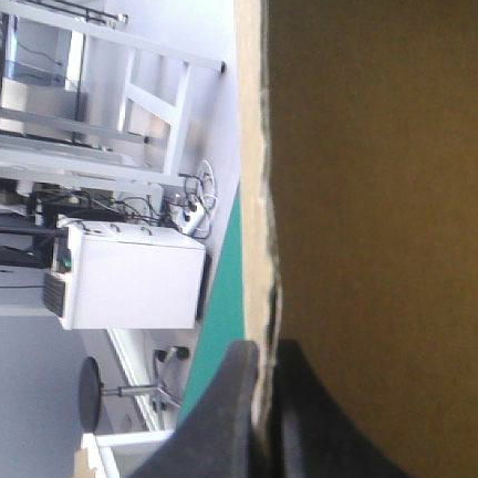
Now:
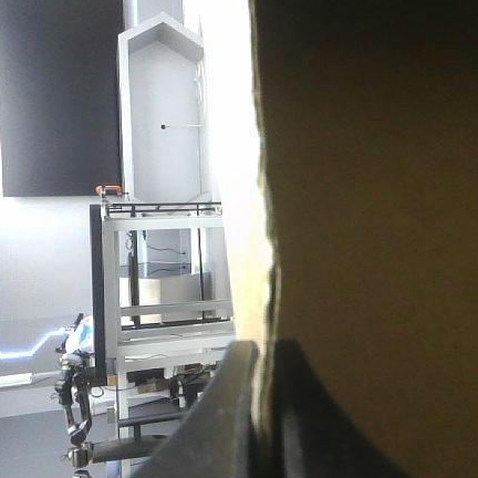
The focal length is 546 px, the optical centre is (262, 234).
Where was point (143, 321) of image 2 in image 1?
[2, 126]
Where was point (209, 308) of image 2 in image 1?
[80, 131]
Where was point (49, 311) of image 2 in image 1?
out of view
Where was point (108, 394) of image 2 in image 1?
out of view
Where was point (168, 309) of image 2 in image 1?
[33, 119]
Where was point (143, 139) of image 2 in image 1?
out of view
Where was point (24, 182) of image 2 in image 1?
out of view
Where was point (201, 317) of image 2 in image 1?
[70, 139]
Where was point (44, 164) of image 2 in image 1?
out of view
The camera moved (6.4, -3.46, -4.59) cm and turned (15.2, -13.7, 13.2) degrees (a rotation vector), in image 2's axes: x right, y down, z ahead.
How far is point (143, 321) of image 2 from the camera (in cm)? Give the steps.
In image 1: (2, 126)
Lens distortion: small
Without the rotation = (2, 126) rotated by (-15.2, 13.7, -13.2) degrees = (149, 317)
Shift in x = 149 − 143 = 6 px, too small to triangulate
Depth by eye ≈ 370.4 cm
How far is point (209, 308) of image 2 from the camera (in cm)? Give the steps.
In image 1: (80, 131)
Lens distortion: small
Without the rotation = (80, 131) rotated by (-15.2, 13.7, -13.2) degrees = (216, 305)
Shift in x = 216 − 209 = 7 px, too small to triangulate
Depth by eye ≈ 358.5 cm
